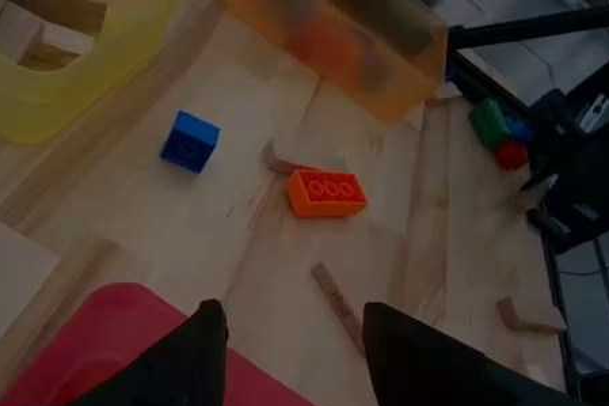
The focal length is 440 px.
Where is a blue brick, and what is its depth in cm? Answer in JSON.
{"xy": [189, 143], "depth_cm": 30.4}
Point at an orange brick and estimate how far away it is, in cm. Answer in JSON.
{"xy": [327, 193], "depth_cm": 35.1}
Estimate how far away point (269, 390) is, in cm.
20.1
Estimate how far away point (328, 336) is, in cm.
30.9
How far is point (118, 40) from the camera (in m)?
0.284
